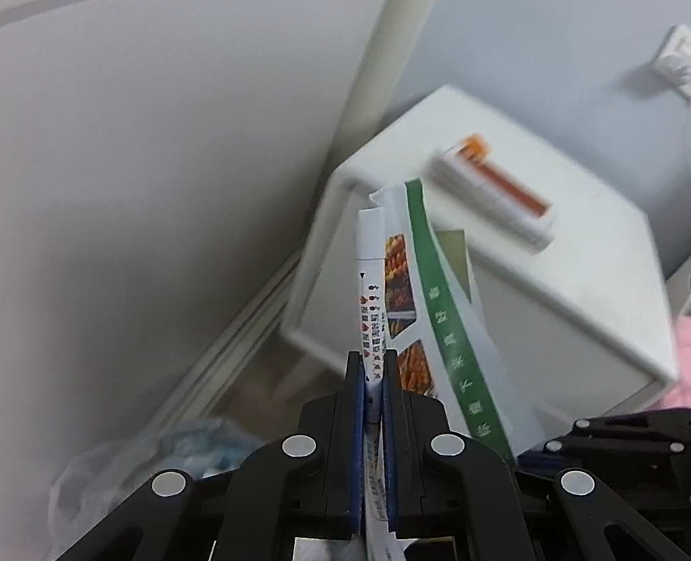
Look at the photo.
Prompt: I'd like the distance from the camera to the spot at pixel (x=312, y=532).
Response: 6.8 cm.

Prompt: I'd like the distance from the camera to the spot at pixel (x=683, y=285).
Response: 51.4 cm.

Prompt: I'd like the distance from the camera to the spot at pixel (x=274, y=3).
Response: 28.3 cm.

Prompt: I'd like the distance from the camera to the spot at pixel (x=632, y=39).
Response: 42.2 cm.

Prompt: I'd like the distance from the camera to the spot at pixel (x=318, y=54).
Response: 41.8 cm.

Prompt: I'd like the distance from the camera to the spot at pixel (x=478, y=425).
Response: 15.7 cm.

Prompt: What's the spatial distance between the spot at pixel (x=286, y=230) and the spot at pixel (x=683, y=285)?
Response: 68.4 cm.

